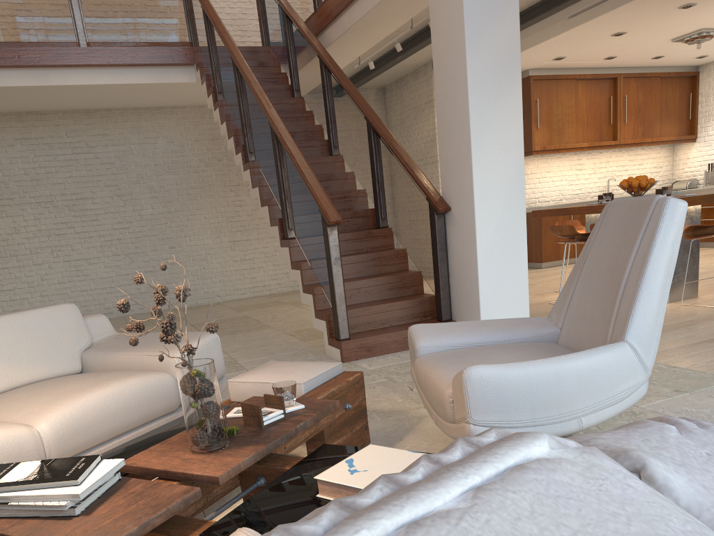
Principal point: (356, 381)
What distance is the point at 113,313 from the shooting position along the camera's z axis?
899 cm

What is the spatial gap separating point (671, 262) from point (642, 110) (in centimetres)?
895

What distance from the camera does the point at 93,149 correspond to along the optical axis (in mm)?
8463

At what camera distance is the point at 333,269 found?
14.6 ft

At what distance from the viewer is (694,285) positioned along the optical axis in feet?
18.3

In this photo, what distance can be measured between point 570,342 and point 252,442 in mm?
1463

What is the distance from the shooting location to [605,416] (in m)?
2.08

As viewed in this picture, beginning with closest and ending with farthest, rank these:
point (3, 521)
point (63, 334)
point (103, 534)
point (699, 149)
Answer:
point (103, 534), point (3, 521), point (63, 334), point (699, 149)

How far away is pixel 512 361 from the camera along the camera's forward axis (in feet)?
7.75

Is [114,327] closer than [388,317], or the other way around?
[388,317]

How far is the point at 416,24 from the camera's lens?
20.3 ft

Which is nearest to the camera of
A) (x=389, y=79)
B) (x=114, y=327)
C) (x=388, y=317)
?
(x=388, y=317)

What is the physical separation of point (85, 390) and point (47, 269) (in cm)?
686

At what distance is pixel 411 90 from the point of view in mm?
9132

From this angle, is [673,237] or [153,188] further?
[153,188]

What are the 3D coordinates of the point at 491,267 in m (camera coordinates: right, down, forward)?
(0.99, -0.84, 4.50)

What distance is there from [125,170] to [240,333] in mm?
3949

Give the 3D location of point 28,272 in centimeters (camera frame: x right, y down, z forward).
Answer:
(-457, -151, 846)

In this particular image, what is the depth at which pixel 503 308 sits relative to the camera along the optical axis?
4.61 meters

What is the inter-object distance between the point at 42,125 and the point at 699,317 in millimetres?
8251

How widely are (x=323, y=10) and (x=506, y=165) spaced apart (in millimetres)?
3451

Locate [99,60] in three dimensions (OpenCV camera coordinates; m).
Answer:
(-2.96, -3.68, 6.98)

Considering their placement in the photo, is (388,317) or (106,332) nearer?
(106,332)
